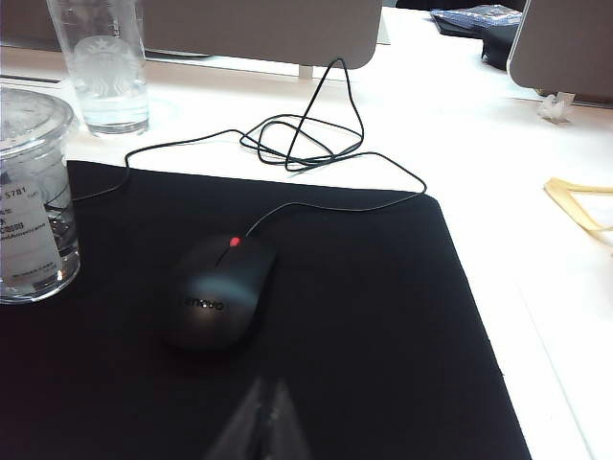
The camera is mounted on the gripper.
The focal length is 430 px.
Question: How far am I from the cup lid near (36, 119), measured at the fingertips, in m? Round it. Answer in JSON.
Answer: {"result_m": 0.21}

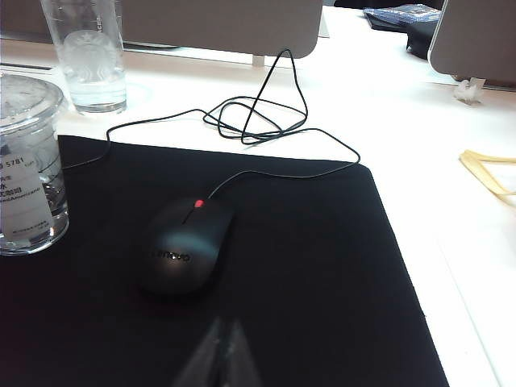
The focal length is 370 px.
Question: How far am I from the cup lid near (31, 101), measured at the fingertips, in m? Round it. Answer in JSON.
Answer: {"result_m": 0.21}

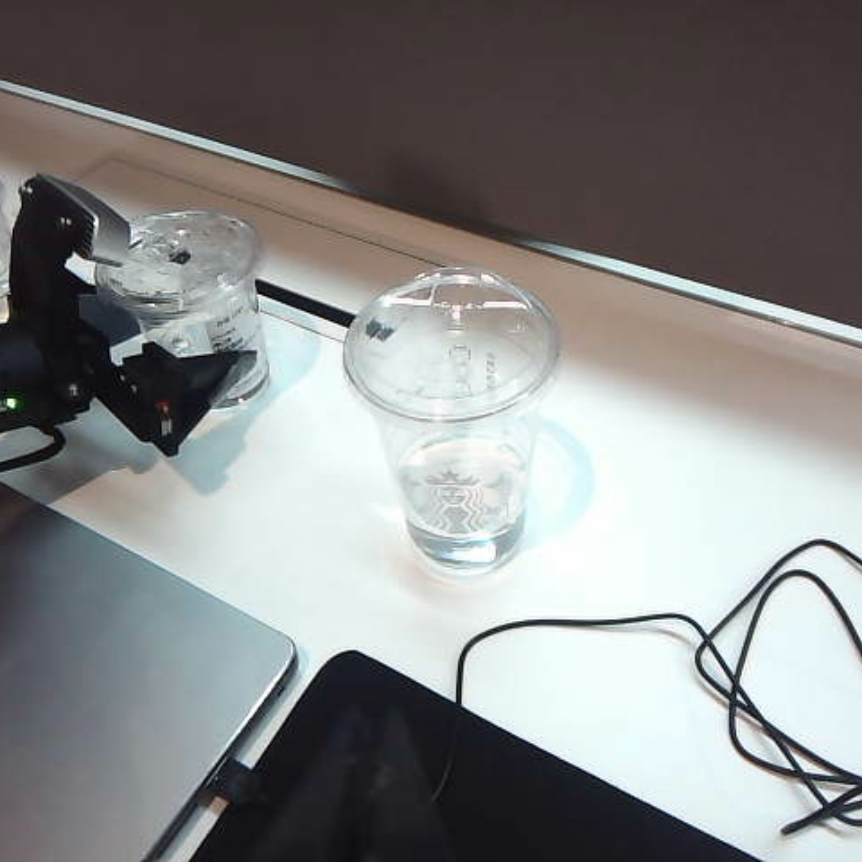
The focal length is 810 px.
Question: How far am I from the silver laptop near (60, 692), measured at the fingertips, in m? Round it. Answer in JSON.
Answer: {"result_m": 0.36}

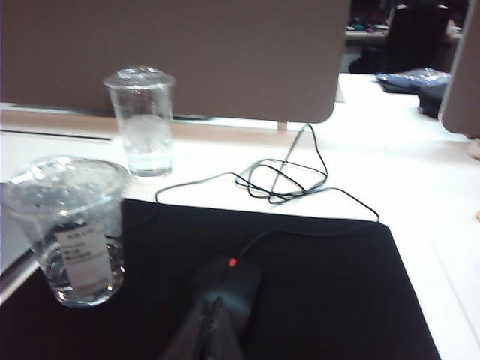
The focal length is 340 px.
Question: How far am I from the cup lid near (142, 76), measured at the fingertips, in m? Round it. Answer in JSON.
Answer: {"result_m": 0.43}

